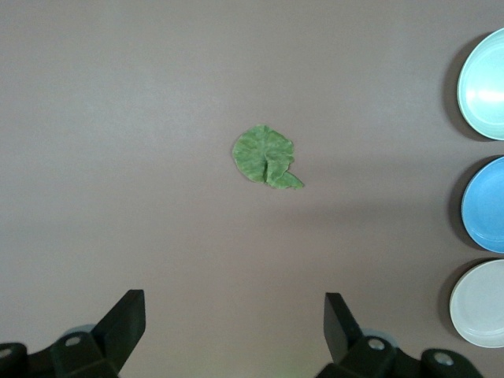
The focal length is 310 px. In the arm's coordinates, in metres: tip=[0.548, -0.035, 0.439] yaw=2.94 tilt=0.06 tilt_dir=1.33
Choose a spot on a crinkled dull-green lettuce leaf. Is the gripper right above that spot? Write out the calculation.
Crinkled dull-green lettuce leaf: at (263, 153)
Where the gripper would land: (249, 191)
Gap right in the picture ≈ 0.027 m
Gap up in the picture ≈ 0.074 m
Picture right, in the arm's axes = (cos(yaw), sin(yaw)) = (cos(2.94), sin(2.94)) = (-0.980, 0.200)
Picture up, in the arm's axes = (-sin(yaw), cos(yaw)) = (-0.200, -0.980)
Move = gap right × picture right + gap up × picture up = 0.027 × (-0.980, 0.200) + 0.074 × (-0.200, -0.980) = (-0.041, -0.067) m
Goal = tip + move = (0.548, -0.035) + (-0.041, -0.067) = (0.507, -0.102) m
Length of the move = √((-0.041)² + (-0.067)²) = 0.079 m
Lined up (within 0.02 m)? 0.079 ≥ 0.02, so no
